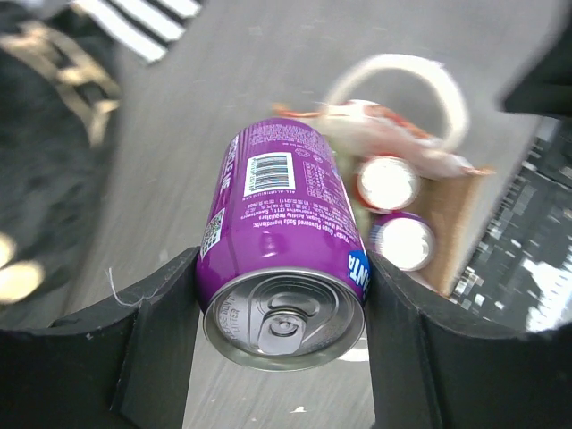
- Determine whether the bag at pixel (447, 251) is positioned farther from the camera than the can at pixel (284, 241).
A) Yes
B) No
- A
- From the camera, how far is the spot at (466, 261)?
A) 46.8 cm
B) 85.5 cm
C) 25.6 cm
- A
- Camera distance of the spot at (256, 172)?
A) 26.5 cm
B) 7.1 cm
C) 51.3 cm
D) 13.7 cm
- D
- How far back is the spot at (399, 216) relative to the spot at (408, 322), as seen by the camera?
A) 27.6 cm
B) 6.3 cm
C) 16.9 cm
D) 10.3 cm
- A
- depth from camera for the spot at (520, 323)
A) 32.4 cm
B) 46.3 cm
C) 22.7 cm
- B
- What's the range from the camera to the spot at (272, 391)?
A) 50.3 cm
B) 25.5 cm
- A
